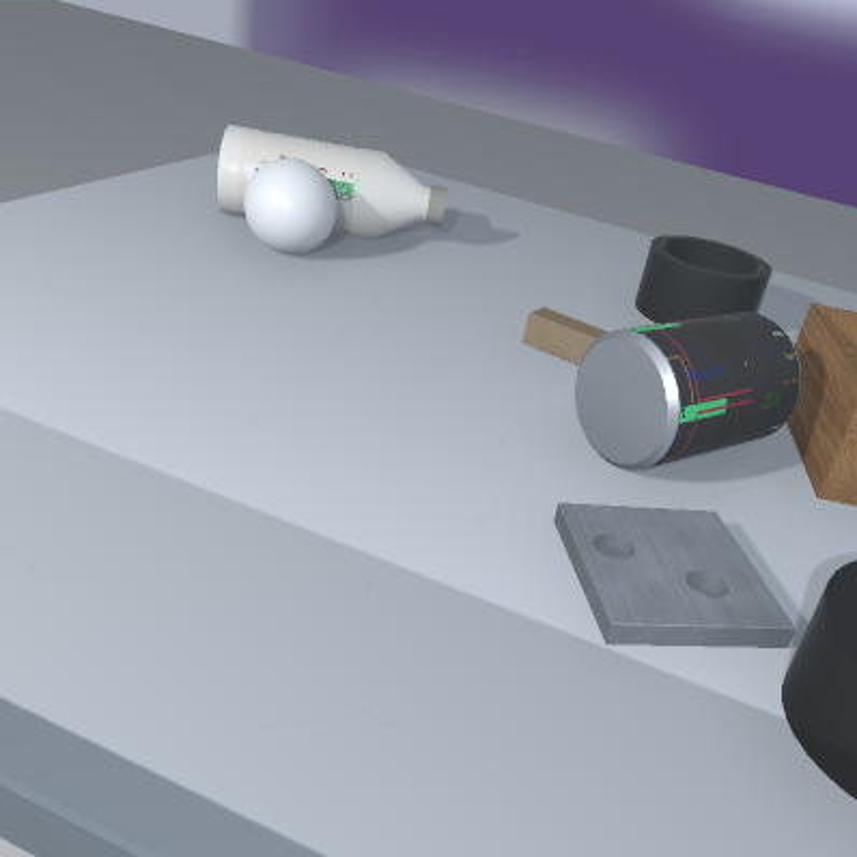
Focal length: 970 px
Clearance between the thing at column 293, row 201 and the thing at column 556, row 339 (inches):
7
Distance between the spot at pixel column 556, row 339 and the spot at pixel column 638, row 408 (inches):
6
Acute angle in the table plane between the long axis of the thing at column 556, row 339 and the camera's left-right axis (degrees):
35
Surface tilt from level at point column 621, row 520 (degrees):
0
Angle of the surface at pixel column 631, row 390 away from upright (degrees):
0
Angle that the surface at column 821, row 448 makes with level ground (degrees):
90
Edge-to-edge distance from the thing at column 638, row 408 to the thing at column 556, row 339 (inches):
2
